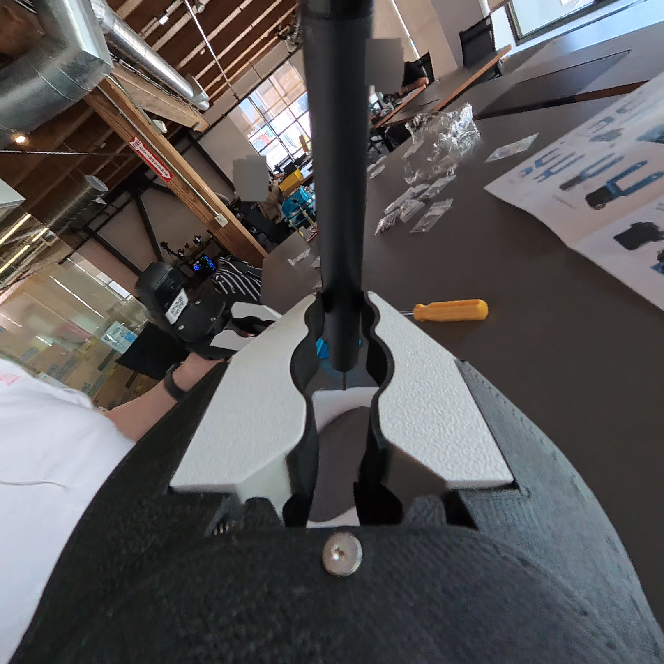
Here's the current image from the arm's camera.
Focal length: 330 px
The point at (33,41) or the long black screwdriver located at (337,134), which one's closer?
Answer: long black screwdriver located at (337,134)
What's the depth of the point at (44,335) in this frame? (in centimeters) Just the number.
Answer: 283.2
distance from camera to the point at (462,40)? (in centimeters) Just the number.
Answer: 285.4
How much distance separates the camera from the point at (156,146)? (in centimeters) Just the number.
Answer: 336.2
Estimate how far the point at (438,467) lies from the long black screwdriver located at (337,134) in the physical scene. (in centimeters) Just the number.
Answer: 8.7
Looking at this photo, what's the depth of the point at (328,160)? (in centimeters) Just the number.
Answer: 9.5
